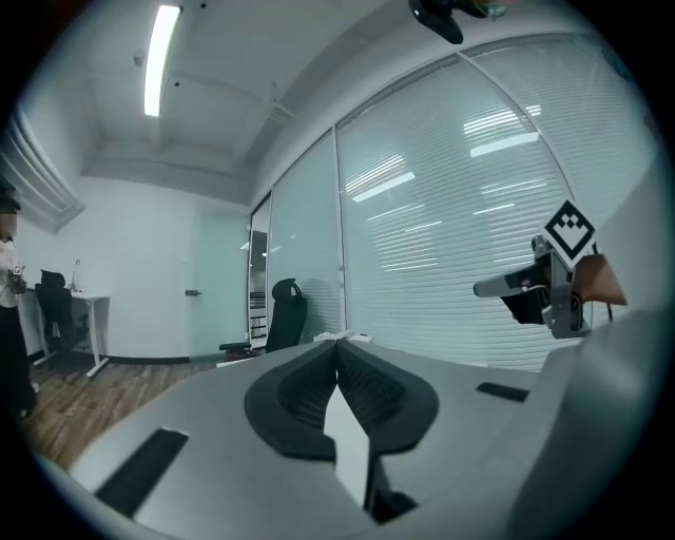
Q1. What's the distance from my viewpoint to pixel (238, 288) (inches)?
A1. ~85.6 in.

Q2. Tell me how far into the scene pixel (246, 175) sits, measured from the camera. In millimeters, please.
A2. ~2483 mm.

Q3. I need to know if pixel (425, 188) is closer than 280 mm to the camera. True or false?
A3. False.

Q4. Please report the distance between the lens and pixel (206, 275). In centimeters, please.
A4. ~186.5 cm.

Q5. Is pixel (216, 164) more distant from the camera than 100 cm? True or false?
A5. True.

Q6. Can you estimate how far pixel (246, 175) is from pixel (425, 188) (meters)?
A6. ~3.117 m.

